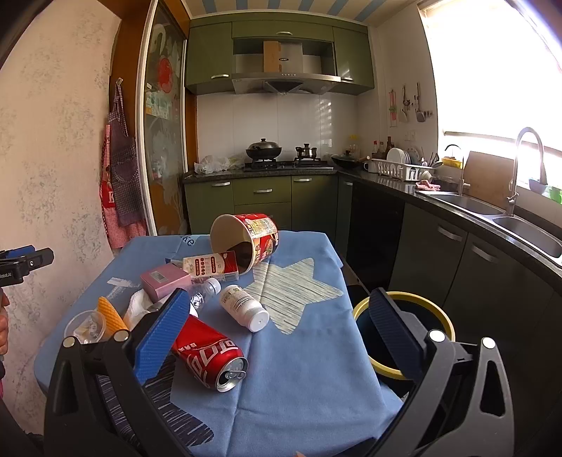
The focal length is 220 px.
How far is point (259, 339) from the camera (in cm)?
29.2
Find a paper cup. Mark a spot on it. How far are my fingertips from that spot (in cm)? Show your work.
Where the fingertips would meet: at (280, 290), depth ≈ 12.9 cm
Paper cup: at (252, 235), depth ≈ 41.5 cm
Ahead = object depth - fingertip depth = 41.5 - 12.9 = 28.6 cm
Right of the fingertips ≈ -5.1 cm
Down from the fingertips ≈ -2.7 cm
Straight-line distance = √(ahead² + right² + down²) = √(28.6² + (-5.1)² + (-2.7)²) = 29.2 cm
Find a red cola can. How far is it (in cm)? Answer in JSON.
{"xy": [217, 362], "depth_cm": 19.3}
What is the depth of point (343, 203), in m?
1.670
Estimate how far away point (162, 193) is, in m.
1.263
